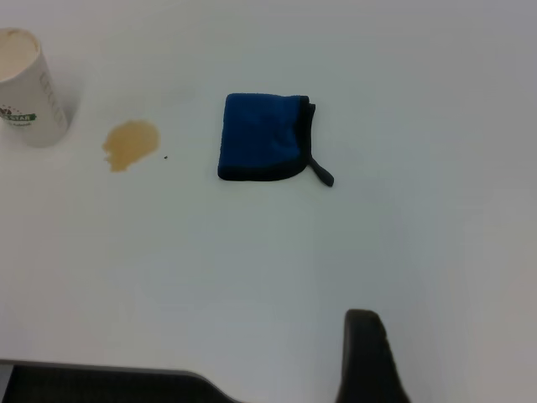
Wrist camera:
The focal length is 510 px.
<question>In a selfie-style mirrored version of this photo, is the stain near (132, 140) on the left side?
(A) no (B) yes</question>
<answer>(A) no</answer>
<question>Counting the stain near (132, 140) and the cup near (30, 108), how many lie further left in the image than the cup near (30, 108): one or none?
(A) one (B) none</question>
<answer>(B) none</answer>
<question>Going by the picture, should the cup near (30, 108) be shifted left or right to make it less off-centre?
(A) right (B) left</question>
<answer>(A) right</answer>
